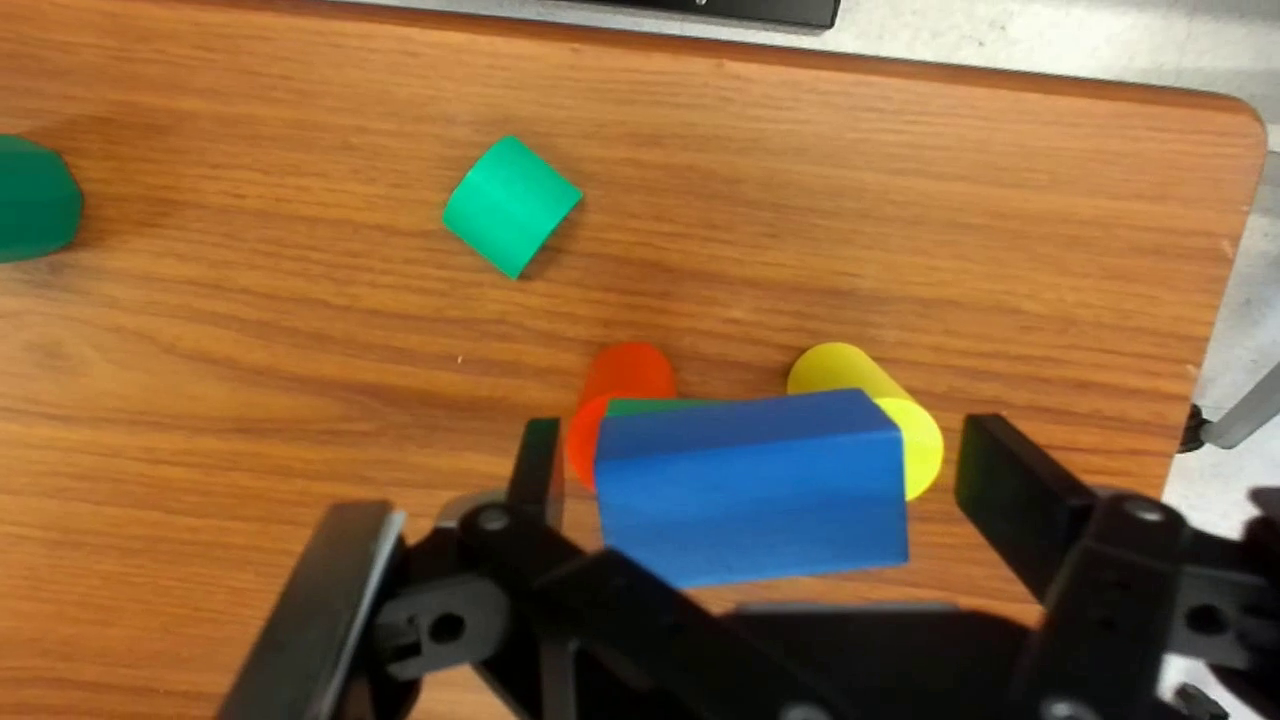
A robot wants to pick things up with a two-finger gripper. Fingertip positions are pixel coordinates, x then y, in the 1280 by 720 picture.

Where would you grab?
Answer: [[447, 152], [577, 259]]

